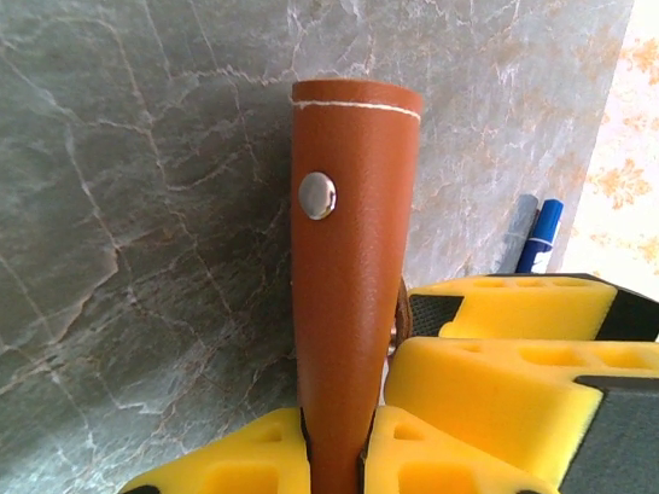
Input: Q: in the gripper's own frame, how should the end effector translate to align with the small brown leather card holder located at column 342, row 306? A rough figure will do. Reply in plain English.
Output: Correction is 0 centimeters to the right and 4 centimeters up.
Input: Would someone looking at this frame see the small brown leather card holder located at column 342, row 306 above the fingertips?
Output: Yes.
